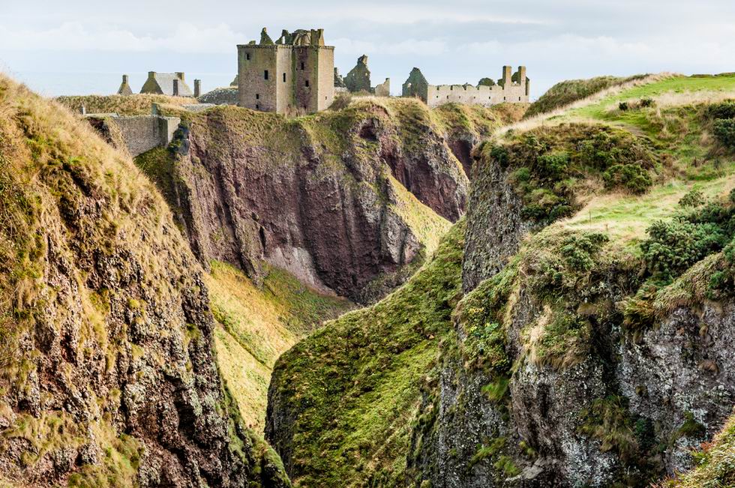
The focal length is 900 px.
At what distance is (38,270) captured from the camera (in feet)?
72.8

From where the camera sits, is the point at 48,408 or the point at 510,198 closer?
the point at 48,408

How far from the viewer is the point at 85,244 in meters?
24.2

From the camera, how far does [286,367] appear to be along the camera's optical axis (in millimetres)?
49156

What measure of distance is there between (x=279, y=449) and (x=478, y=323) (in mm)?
18725

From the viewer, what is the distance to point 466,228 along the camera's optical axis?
46094 millimetres

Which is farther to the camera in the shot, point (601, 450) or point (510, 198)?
point (510, 198)

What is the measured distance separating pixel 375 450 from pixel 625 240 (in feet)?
56.8

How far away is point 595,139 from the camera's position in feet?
119

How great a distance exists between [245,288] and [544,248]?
5031 cm

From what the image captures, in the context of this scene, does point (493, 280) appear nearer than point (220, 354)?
Yes

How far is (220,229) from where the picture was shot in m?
78.2

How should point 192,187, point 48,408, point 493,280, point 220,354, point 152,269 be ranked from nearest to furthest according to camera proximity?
point 48,408 < point 152,269 < point 493,280 < point 220,354 < point 192,187

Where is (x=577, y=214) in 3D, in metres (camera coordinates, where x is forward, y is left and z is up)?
(31.55, -7.39, 1.03)

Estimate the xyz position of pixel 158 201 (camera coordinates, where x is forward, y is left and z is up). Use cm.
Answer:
(2848, 662, 136)

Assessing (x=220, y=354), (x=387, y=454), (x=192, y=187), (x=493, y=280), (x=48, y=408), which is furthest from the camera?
(x=192, y=187)

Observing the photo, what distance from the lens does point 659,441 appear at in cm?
2369

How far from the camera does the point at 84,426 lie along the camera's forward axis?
74.6 feet

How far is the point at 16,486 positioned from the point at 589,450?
14.7 m

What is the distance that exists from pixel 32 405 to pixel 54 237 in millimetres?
4400

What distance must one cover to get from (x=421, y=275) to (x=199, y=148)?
33.8 meters

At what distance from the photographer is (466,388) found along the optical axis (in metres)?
29.7

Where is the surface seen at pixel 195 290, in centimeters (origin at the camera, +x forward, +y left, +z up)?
(2934, 562, -152)
